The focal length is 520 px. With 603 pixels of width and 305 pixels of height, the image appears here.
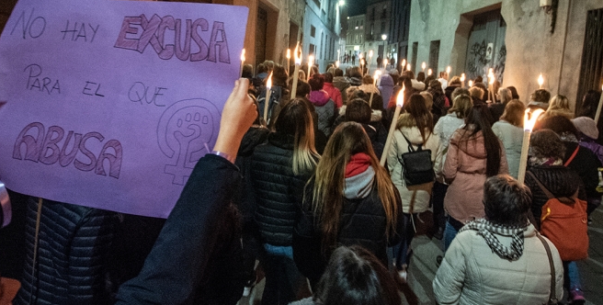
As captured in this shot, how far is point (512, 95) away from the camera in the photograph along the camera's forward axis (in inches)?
322

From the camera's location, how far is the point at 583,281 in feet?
17.0

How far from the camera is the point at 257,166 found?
3586 mm

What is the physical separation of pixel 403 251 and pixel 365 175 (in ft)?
6.52

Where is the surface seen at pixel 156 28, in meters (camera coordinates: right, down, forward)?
(-0.49, -0.42, 1.74)

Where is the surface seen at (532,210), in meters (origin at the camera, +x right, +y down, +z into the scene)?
(1.65, 0.42, 3.74)

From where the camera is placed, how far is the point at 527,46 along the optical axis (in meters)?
12.2

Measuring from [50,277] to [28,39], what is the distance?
3.06ft

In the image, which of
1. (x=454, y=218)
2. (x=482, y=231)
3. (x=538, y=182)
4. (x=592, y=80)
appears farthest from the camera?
(x=592, y=80)

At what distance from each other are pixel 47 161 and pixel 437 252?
486 centimetres

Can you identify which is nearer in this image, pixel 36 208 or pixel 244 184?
pixel 36 208

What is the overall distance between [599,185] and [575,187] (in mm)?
1466

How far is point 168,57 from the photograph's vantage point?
5.63 feet

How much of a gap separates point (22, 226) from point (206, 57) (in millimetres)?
1456

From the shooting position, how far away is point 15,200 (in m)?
2.37

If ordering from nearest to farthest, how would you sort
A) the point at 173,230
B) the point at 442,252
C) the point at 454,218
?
1. the point at 173,230
2. the point at 454,218
3. the point at 442,252

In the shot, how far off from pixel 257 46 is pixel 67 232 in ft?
48.2

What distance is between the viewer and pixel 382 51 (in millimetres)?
51576

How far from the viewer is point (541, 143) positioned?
3947 millimetres

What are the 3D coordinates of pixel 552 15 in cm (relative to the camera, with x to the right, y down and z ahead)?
(514, -281, 1073)

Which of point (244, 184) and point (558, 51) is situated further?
point (558, 51)

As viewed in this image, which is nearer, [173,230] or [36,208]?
[173,230]

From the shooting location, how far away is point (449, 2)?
65.4 feet
